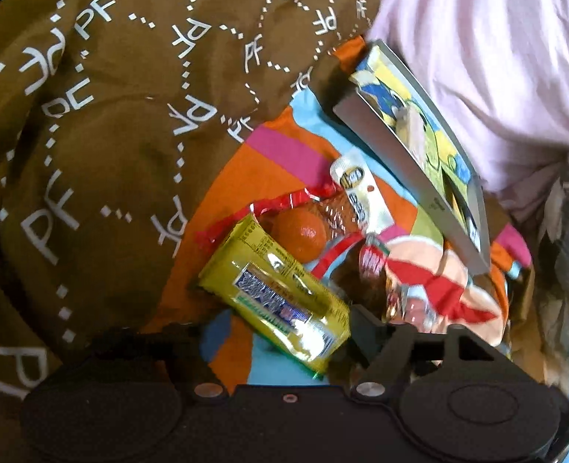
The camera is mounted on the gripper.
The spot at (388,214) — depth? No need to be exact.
244 millimetres.

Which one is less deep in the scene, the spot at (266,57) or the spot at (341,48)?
The spot at (266,57).

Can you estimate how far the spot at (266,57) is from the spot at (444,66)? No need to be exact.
375 millimetres.

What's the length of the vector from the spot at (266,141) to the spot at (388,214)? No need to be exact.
128 millimetres.

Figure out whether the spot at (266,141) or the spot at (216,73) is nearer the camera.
The spot at (216,73).

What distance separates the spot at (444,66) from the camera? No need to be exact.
370 millimetres.

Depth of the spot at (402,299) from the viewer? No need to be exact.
287 millimetres.

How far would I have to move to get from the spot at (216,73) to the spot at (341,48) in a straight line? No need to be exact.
231 millimetres.

